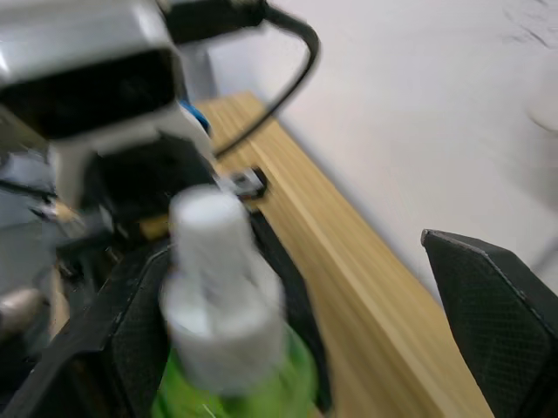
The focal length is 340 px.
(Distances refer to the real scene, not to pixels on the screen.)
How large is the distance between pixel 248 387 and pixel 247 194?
0.075m

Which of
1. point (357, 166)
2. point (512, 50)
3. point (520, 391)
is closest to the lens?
point (520, 391)

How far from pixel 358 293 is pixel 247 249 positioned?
0.213 metres

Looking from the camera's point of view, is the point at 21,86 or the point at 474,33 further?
the point at 474,33

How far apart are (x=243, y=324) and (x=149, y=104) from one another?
2.77 inches

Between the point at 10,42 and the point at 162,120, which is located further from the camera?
the point at 162,120

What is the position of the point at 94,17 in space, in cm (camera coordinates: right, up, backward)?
(-4.2, 4.4, -7.7)

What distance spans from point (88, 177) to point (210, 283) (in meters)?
0.080

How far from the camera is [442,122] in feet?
0.765

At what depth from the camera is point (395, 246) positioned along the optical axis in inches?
12.52

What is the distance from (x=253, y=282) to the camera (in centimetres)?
7.1

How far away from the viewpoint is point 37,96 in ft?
0.258

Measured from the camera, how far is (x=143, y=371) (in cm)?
6.6

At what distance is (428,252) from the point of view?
99 millimetres

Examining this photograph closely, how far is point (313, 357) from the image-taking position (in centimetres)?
9.9

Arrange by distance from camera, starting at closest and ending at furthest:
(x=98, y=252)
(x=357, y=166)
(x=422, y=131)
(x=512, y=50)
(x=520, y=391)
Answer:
(x=520, y=391) < (x=98, y=252) < (x=512, y=50) < (x=422, y=131) < (x=357, y=166)

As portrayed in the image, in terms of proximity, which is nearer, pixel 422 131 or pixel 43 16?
pixel 43 16

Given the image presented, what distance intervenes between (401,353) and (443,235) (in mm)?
168

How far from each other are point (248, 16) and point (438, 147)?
0.189m

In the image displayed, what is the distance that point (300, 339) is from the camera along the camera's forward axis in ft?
0.326

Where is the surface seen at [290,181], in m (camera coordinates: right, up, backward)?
(0.012, 0.030, -0.359)

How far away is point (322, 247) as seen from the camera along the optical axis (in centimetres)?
29.5

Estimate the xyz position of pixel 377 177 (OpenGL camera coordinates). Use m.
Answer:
(0.095, 0.032, -0.328)
